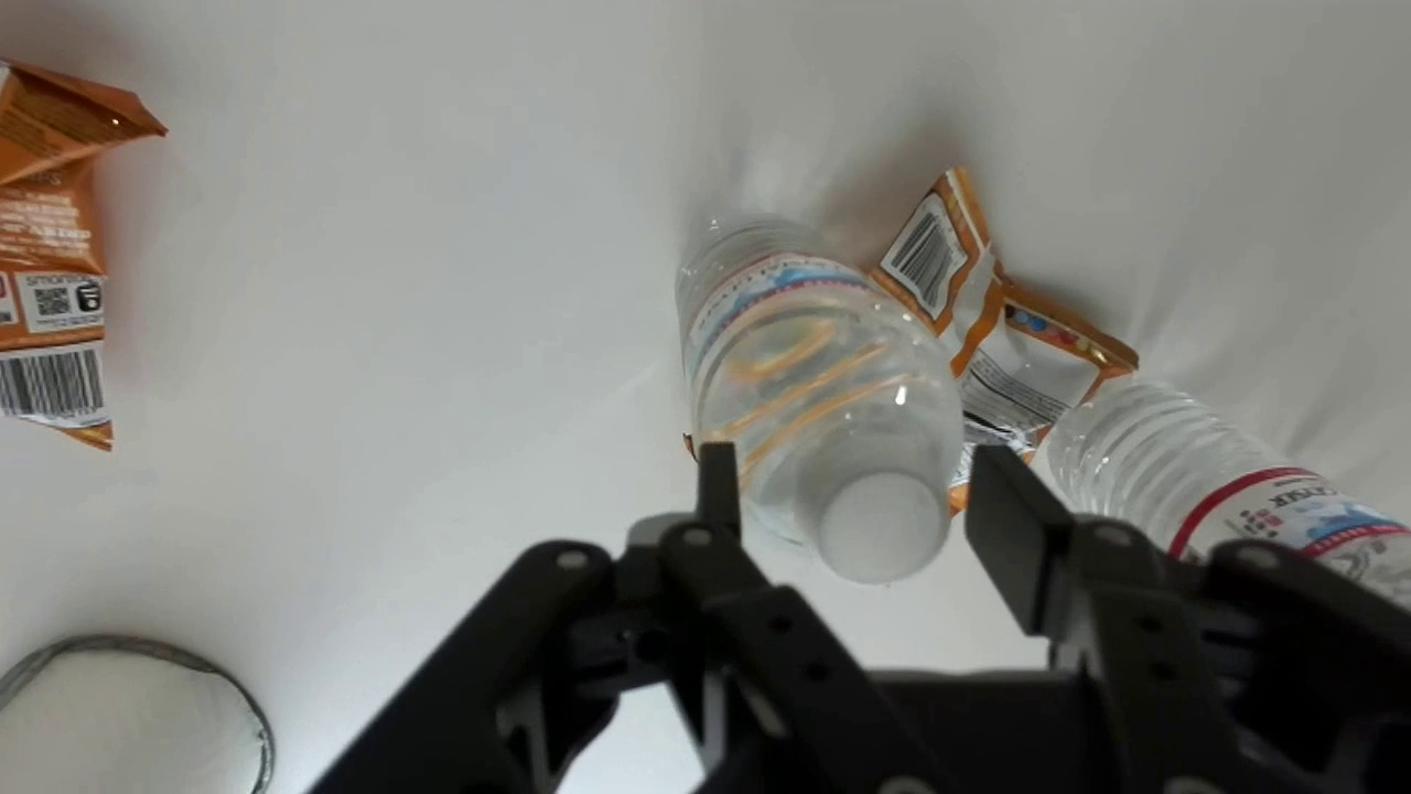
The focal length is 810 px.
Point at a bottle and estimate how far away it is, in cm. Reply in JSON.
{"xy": [820, 384], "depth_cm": 16.5}
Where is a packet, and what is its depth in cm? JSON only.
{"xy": [71, 117], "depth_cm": 25.8}
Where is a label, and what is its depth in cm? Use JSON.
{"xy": [781, 274], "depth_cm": 20.1}
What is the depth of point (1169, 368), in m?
0.36
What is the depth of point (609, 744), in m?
0.42
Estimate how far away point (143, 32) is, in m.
0.28
